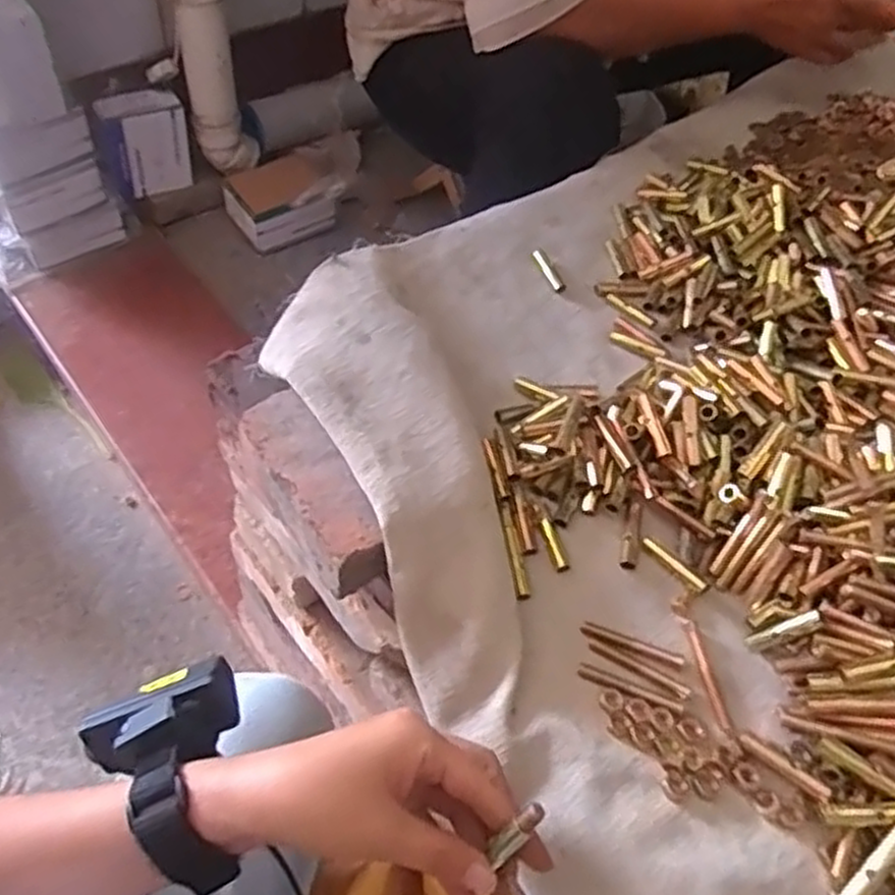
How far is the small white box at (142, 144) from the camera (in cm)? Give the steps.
Edge pixels: (133, 91), (153, 198)
Actual span ~ 17.7 cm
Apparent span = sqrt((153 - 133)**2 + (198 - 91)**2) = 109 px
Focal length ~ 800 px
Distance = focal length * actual span / apparent span = 800 * 17.7 / 109 = 129.9 cm
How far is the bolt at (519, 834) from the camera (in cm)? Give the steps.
Edge pixels: (489, 863), (543, 809)
Actual span ~ 3.3 cm
Apparent span = sqrt((543 - 489)**2 + (863 - 809)**2) = 76 px
Distance = focal length * actual span / apparent span = 800 * 3.3 / 76 = 34.7 cm
